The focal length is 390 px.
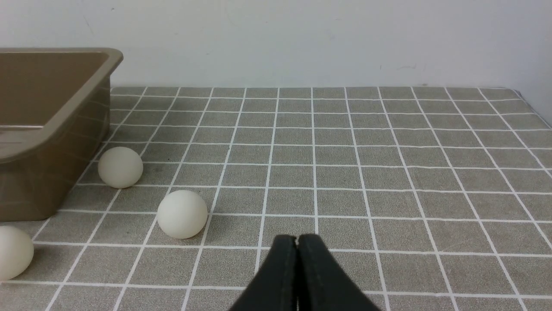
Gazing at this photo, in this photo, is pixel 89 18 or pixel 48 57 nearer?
pixel 48 57

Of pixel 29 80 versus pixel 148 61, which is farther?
pixel 148 61

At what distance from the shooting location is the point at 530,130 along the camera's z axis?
47.4 centimetres

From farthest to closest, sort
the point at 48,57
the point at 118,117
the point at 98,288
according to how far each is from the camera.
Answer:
the point at 118,117 > the point at 48,57 > the point at 98,288

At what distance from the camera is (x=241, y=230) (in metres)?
0.344

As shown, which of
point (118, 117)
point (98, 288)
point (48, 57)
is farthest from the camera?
point (118, 117)

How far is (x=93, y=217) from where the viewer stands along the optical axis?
0.359m

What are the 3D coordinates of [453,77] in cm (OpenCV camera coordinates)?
(24.7, -12.5, 57.3)

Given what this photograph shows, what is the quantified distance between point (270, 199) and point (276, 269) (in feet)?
0.937

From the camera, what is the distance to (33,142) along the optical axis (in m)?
0.293

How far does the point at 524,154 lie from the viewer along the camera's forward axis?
0.433 m

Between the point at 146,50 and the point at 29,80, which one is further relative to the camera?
the point at 146,50

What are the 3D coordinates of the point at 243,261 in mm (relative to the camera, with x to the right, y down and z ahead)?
(-33, 80, 316)

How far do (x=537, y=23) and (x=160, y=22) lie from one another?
507mm

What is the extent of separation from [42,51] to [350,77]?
1.284 ft

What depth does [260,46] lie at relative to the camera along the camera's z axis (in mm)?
551

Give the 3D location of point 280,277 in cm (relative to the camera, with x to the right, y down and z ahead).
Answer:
(-0.1, 2.6, 8.9)

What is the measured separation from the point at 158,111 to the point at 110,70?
12.4cm

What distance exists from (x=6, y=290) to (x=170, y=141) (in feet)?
0.733

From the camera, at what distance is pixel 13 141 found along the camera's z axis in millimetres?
455

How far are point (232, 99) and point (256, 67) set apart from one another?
6.2cm

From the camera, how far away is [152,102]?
1.801ft

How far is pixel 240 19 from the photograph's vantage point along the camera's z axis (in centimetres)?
52.9
